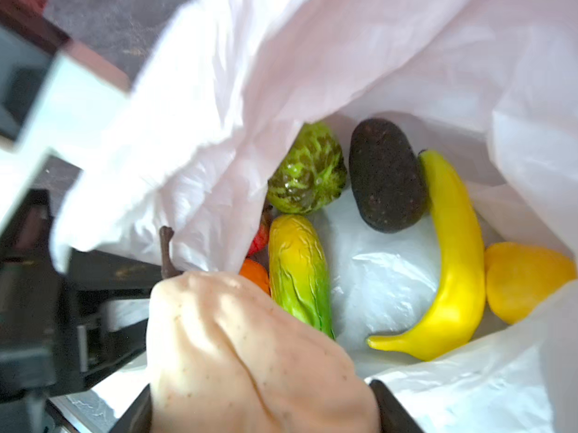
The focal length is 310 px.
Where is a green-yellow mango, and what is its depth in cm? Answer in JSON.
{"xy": [299, 270], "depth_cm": 24.6}
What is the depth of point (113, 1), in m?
0.46
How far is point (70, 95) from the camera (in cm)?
9.2
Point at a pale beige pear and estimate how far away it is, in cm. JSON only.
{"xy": [252, 333], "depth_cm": 8.3}
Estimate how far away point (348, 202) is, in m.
0.29
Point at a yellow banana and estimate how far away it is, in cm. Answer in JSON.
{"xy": [450, 260], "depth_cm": 23.0}
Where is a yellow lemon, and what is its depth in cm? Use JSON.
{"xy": [526, 279], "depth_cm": 20.3}
